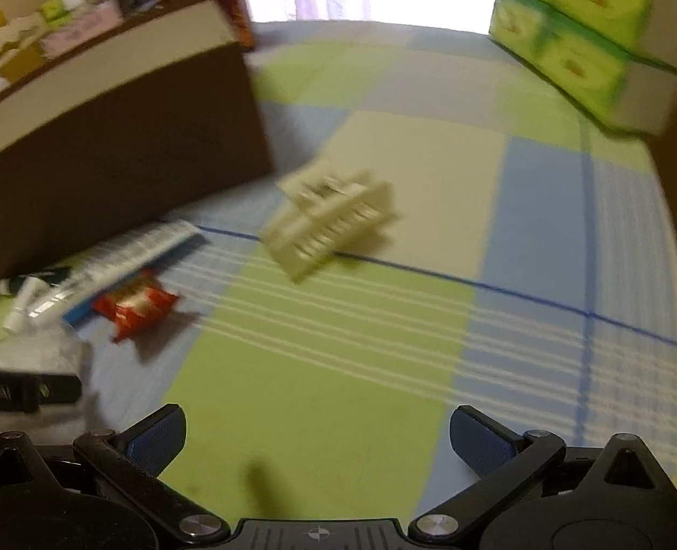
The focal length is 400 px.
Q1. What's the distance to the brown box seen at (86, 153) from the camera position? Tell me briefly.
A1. It's 23.2 cm away.

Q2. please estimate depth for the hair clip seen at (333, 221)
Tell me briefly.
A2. It's roughly 23.7 cm from the lens.

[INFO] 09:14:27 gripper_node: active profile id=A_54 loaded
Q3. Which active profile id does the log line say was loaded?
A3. The active profile id is A_54.

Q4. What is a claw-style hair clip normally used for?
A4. Holding hair in place

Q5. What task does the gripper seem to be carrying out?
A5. Reaching for a tabletop item

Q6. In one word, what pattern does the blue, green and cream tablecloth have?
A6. Plaid

